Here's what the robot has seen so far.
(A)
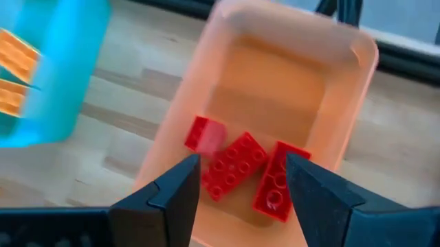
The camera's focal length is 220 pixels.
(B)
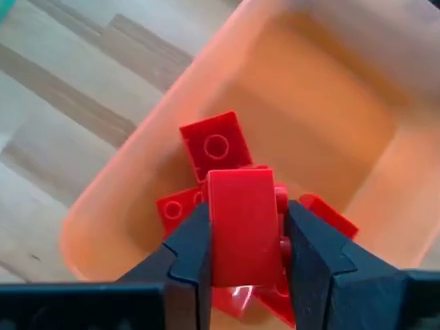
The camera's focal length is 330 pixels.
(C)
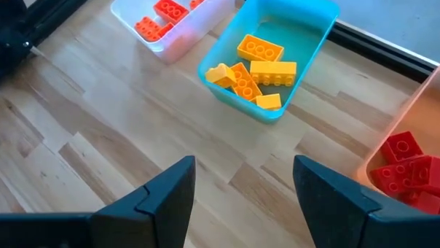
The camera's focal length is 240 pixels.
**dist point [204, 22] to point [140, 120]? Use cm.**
19.3cm

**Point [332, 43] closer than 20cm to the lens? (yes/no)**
No

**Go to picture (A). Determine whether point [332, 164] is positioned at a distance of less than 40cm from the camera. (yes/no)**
Yes

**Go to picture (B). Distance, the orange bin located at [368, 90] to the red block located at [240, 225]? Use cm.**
16.5cm

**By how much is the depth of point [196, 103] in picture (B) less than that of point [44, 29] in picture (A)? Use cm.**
6.1cm

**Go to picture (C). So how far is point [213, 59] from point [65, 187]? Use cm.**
29.4cm

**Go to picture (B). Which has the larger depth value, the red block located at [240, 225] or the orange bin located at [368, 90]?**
The orange bin

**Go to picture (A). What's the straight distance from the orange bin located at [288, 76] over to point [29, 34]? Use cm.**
30.3cm

